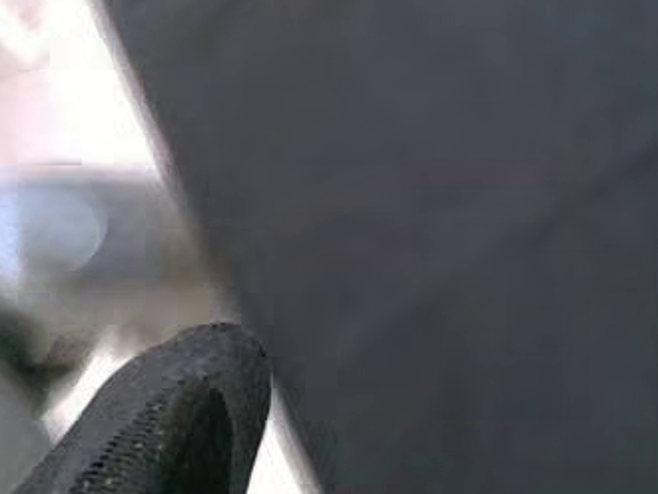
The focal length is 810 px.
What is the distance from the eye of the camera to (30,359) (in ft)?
1.379

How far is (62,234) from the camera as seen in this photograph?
0.407 m

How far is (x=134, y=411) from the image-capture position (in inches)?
2.96

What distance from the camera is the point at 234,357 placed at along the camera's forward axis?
91mm

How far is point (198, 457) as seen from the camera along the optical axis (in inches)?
3.10
